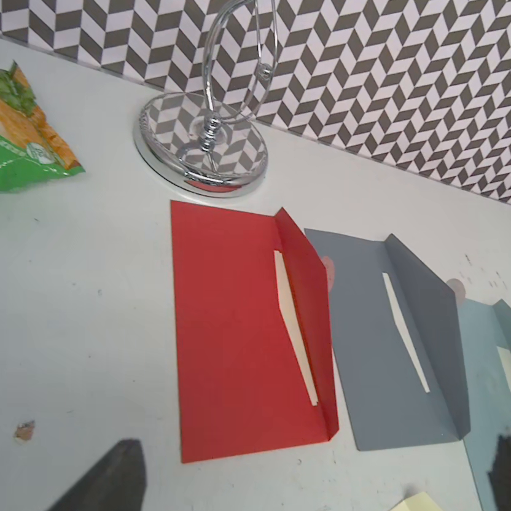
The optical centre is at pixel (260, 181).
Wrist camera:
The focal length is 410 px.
Prompt: Camera-frame coordinates of the red envelope (x right, y down, z forward), in cm?
Response: (-3.9, 14.0, 31.4)

